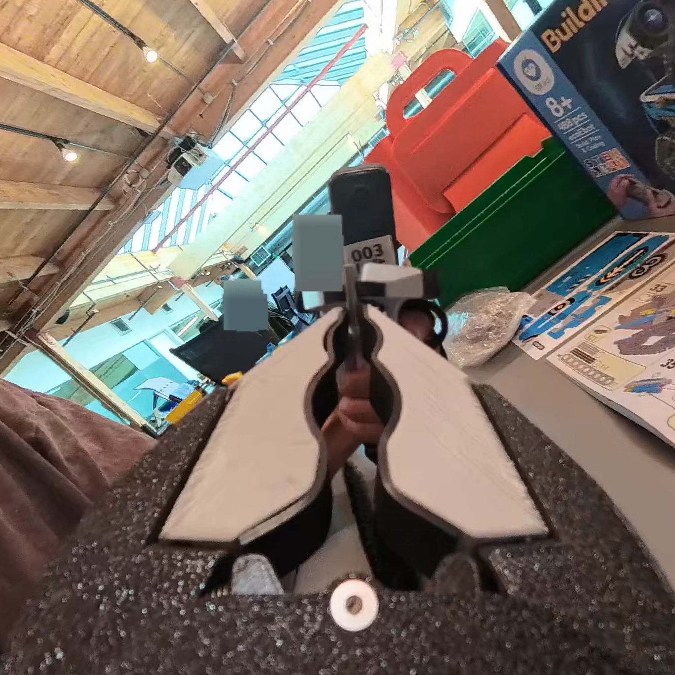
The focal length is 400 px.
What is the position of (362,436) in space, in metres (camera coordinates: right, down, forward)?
(0.021, 0.076, 0.298)

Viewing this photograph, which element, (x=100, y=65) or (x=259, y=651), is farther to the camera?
(x=100, y=65)

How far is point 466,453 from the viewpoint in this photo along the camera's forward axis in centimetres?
7.6

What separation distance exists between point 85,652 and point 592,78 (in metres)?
0.452

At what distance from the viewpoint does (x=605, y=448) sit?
0.227m

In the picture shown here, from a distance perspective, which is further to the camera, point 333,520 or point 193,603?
point 333,520

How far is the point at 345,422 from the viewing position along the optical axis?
0.981 feet

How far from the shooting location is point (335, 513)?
1.292ft

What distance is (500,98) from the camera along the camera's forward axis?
639mm

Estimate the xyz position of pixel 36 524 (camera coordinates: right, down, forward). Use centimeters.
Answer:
(-24.1, 15.3, 33.1)

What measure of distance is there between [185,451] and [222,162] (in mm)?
5693

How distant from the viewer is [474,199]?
0.653m

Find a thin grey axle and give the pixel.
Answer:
(351, 287)

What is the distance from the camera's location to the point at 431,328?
255 mm

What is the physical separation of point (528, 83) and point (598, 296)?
0.220 metres

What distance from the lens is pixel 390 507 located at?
69 millimetres

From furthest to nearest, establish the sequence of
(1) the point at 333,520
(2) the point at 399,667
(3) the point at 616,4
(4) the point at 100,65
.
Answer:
(4) the point at 100,65
(1) the point at 333,520
(3) the point at 616,4
(2) the point at 399,667

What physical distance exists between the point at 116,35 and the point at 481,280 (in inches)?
176.26
